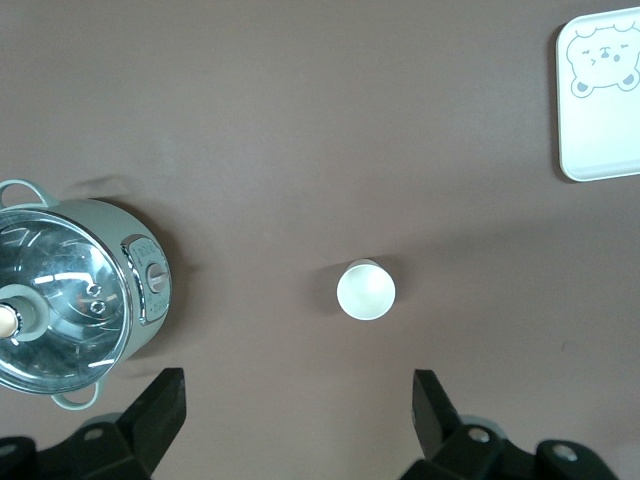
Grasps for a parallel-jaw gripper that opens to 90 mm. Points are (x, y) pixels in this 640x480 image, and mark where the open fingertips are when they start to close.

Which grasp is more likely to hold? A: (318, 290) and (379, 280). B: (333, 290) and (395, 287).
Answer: B

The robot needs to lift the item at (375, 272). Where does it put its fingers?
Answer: [[333, 293], [395, 278]]

